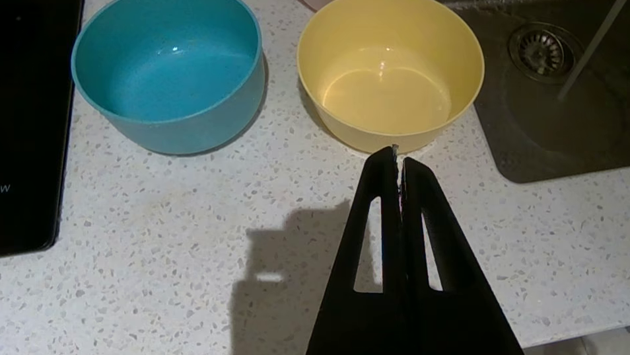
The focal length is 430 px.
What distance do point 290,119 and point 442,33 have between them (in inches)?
4.94

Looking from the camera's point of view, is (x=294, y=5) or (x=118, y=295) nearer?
(x=118, y=295)

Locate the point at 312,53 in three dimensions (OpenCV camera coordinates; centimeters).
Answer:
(-0.1, -8.9, 31.6)

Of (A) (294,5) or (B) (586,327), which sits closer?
(B) (586,327)

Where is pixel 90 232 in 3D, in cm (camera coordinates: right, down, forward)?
(-14.4, 3.6, 29.2)

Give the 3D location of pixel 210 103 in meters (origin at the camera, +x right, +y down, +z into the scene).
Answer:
(-0.075, -0.053, 0.322)

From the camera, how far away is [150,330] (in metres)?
0.26

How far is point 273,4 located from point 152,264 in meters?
0.23

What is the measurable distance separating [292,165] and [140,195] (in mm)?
103

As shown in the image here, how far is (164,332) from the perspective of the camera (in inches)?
10.28

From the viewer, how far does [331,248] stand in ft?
0.93

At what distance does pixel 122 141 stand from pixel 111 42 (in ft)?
0.22

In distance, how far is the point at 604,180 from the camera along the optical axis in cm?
29.3

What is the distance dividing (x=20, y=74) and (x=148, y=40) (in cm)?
9.6

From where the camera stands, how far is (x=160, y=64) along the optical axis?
340mm

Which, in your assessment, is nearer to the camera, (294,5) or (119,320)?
(119,320)

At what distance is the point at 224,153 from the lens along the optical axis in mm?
314

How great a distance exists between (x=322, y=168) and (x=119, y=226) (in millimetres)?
138

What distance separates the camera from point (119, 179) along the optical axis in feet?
1.01

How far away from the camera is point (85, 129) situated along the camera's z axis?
326 millimetres

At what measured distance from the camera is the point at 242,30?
316 mm
